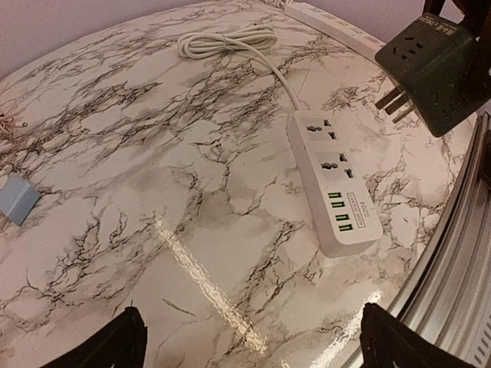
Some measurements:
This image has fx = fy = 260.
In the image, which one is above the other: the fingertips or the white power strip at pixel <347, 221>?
the white power strip at pixel <347, 221>

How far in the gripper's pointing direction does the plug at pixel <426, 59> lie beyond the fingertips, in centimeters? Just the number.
6.5

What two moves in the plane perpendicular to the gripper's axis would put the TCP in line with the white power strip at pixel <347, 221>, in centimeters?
right by 7.8; down by 2.1

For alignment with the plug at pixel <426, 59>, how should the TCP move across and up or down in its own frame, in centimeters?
right by 9.5; up by 10.7

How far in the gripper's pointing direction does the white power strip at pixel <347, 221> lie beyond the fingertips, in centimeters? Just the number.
11.0

